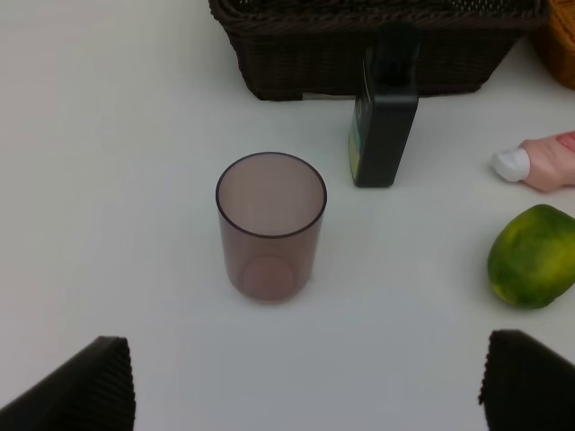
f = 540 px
(1) Where is the dark green bottle at pixel 386,118 left-right relative to the gripper fingers, and how far?
Solution: Right by 7 cm
(2) Where is the green fruit at pixel 535,256 left-right relative to the gripper fingers, and how far?
Solution: Right by 17 cm
(3) Where is the cup at pixel 270,225 left-right relative to the gripper fingers, and how far?
Solution: Left by 2 cm
(4) How far into the scene is the dark green bottle at pixel 386,118, counting from the camera?
Solution: 43 cm
(5) Estimate how far from the lens the green fruit at pixel 535,256 is.
Solution: 40 cm
